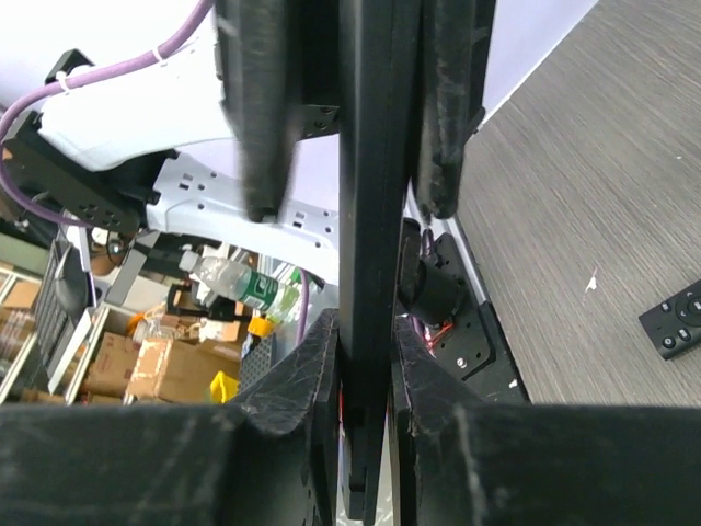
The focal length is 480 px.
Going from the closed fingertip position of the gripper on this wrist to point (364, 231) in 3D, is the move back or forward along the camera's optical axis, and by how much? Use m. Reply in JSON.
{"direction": "back", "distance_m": 0.063}

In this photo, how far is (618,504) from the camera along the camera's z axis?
1.13 inches

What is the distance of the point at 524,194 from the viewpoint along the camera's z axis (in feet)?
1.721

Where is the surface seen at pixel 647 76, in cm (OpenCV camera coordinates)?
(29.2, -18.3, 44.5)

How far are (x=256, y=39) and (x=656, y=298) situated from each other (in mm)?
381

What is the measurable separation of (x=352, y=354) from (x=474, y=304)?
0.429 metres

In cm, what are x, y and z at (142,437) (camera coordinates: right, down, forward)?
(-1.4, 1.2, 3.3)

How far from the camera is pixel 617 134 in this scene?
449 mm

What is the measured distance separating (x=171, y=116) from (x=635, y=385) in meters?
0.380

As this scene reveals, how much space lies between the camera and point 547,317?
0.432 metres

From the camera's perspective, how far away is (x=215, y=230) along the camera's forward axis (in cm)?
42.9

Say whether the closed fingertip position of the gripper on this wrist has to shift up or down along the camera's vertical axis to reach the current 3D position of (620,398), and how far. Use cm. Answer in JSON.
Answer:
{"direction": "down", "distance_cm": 8.6}

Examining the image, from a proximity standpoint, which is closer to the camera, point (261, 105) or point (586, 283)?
point (261, 105)

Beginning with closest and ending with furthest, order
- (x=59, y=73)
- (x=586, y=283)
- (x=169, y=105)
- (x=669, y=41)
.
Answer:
(x=169, y=105), (x=59, y=73), (x=586, y=283), (x=669, y=41)

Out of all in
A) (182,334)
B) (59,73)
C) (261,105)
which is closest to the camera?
(261,105)

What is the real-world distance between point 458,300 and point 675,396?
23.7 cm

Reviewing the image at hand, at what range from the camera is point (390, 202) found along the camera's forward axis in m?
0.083

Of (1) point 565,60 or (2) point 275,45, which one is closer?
(2) point 275,45

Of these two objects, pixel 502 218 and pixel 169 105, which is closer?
pixel 169 105

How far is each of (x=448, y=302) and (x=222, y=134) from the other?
0.996 ft

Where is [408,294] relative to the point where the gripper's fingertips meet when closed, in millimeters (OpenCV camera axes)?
(53, 14, 330)

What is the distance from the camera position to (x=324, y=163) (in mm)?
772

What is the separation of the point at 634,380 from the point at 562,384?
0.202ft

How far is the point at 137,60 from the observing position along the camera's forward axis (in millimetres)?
310

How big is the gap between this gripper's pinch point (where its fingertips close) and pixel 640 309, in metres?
0.309

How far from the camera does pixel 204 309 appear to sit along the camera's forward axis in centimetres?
173.1

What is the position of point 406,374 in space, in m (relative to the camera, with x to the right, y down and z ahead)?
(0.011, 0.021, 0.089)
